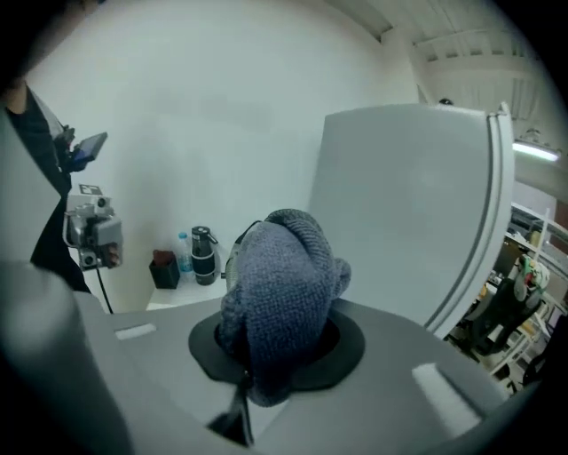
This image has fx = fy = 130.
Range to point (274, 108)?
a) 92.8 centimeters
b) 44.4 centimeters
b
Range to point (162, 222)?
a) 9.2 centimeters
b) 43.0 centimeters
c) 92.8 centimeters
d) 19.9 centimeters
b
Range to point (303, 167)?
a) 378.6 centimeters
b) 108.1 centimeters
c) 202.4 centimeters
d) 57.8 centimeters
d
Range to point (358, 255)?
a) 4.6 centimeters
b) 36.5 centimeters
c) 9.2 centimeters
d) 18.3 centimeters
b
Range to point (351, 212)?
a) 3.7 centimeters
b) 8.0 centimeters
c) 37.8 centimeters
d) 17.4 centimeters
c
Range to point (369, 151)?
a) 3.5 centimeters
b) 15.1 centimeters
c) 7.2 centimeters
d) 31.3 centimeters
d
